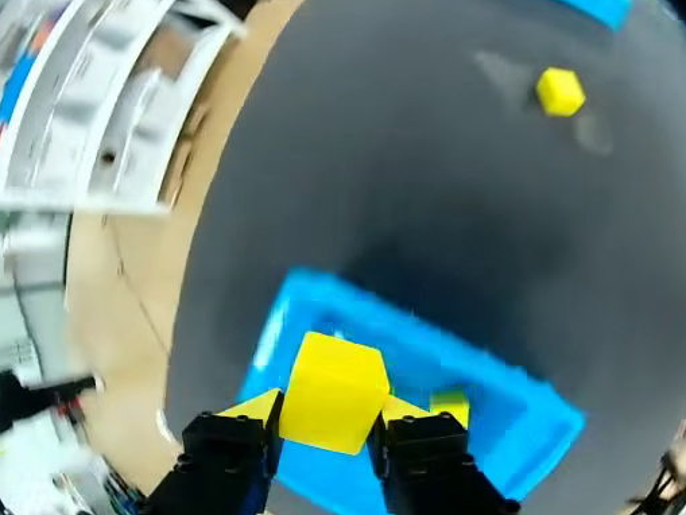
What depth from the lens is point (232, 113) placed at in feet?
3.802

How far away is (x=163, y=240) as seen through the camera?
1255 millimetres

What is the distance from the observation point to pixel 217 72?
1203 mm

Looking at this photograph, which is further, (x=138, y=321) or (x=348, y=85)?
(x=138, y=321)

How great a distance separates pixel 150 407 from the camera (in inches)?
52.53

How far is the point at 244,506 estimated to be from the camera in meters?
0.050

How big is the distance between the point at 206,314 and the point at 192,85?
1.327m

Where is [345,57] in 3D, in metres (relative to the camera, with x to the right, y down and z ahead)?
(0.006, -0.208, 0.240)

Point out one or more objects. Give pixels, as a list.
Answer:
- loose yellow cube (561, 91)

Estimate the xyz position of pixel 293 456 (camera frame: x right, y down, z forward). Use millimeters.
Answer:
(-42, 174, 202)

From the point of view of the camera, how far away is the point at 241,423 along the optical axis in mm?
83

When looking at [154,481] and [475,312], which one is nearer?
[475,312]

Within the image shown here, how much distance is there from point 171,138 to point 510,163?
141.6 centimetres

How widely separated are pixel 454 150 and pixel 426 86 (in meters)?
0.069

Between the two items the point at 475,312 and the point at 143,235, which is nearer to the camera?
the point at 475,312

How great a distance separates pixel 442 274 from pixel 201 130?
1437 mm

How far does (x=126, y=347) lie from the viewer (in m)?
1.384

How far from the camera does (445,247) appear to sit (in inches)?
8.37
